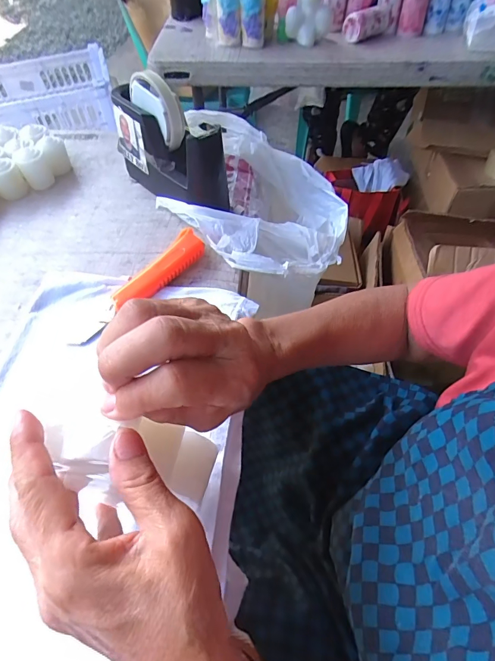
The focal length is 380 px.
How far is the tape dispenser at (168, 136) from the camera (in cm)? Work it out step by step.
Opposite edges: (156, 73), (156, 196)
Physical size across the line of sight: about 15.2 cm
Size in pixels = 196 - 73 = 123 px
Distance = focal length * physical size / size in pixels = 380 * 15.2 / 123 = 47.0 cm
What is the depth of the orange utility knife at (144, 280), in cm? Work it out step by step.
Opposite edges: (76, 347), (199, 237)
Physical size across the line of sight: about 17.1 cm
Size in pixels = sqrt((199 - 76)^2 + (347 - 237)^2) = 165 px
Distance = focal length * physical size / size in pixels = 380 * 17.1 / 165 = 39.4 cm
